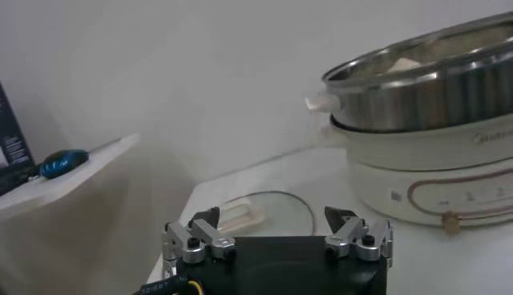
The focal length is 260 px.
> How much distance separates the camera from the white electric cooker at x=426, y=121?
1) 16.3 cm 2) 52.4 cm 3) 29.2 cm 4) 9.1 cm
3) 29.2 cm
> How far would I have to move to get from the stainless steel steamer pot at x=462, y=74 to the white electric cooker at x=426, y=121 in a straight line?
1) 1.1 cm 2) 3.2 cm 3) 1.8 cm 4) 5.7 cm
4) 5.7 cm
